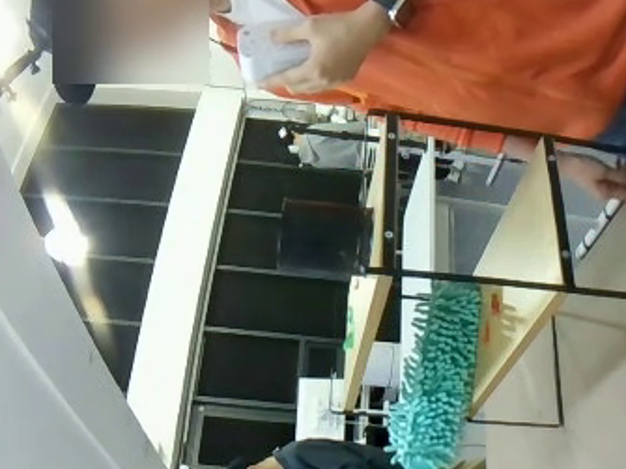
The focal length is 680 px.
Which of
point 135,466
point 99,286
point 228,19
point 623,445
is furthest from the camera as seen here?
point 99,286

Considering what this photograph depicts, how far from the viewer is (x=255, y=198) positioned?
6.463 metres

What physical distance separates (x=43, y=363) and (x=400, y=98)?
8.800 feet

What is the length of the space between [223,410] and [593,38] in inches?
211.26

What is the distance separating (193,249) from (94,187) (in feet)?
4.292

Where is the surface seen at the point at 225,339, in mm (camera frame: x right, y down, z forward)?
(-801, 920, 5973)

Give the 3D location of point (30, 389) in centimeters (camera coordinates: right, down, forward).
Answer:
(-135.3, 68.1, 293.9)

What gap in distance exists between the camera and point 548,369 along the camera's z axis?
3.407ft

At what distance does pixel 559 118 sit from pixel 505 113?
3.09 inches

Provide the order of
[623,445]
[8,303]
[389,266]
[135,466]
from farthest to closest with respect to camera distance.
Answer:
1. [135,466]
2. [8,303]
3. [623,445]
4. [389,266]

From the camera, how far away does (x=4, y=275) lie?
2.633 metres

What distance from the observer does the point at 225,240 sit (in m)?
6.303

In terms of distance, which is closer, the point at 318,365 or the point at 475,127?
the point at 475,127

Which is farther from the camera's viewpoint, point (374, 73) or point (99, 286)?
point (99, 286)

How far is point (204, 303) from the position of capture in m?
6.062

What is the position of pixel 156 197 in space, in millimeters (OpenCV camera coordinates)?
(-1533, -383, 6455)

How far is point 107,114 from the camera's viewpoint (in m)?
6.870

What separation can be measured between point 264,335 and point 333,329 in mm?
624

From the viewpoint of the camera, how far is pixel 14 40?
197.91 inches

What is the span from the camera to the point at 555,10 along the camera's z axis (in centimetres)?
83.6

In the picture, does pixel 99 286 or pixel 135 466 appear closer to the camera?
pixel 135 466

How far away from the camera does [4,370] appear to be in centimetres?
266.4

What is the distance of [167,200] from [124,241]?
1.869 feet
